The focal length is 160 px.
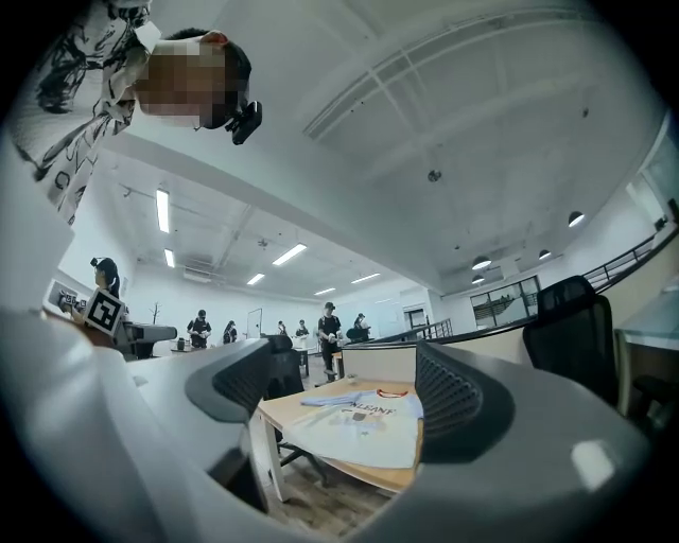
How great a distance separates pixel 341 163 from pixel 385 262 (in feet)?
5.536

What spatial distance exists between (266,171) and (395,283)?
538.7 cm

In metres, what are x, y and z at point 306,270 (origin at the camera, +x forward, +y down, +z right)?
(6.091, 0.202, -1.306)

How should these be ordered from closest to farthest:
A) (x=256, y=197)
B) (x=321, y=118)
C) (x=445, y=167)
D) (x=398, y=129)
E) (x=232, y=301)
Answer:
(x=256, y=197), (x=321, y=118), (x=398, y=129), (x=445, y=167), (x=232, y=301)

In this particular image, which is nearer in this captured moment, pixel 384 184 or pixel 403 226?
pixel 384 184

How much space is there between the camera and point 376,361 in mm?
1102

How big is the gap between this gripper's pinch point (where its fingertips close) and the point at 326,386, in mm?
1215

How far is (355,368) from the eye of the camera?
1.197 meters

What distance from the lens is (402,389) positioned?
2.585 feet

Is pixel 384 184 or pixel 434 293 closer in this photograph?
pixel 384 184

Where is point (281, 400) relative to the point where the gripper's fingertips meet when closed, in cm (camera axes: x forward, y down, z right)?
(63.7, 73.2, -33.3)

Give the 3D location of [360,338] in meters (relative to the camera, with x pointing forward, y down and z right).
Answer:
(1.802, 0.869, 0.239)

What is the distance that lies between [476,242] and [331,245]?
4.770m

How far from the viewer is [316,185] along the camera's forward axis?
159.8 cm

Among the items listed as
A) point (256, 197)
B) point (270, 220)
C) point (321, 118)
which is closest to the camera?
point (256, 197)

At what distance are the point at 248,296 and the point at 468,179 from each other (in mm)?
7379

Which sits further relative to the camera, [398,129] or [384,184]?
[384,184]

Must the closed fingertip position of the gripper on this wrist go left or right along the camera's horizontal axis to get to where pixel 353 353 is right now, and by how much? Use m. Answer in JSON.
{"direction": "right", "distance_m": 0.123}

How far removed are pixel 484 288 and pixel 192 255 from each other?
34.338 ft

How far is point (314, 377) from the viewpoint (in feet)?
11.586

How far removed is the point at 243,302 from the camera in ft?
17.737

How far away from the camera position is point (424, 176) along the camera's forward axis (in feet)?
8.234

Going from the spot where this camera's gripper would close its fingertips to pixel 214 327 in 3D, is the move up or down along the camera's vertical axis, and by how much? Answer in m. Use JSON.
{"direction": "down", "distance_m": 2.014}

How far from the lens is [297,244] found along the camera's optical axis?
315.3 centimetres

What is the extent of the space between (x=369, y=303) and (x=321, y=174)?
5.131 metres

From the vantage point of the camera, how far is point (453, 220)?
353.2 centimetres

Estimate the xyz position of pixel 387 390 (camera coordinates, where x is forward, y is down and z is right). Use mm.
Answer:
(813, 764, 291)
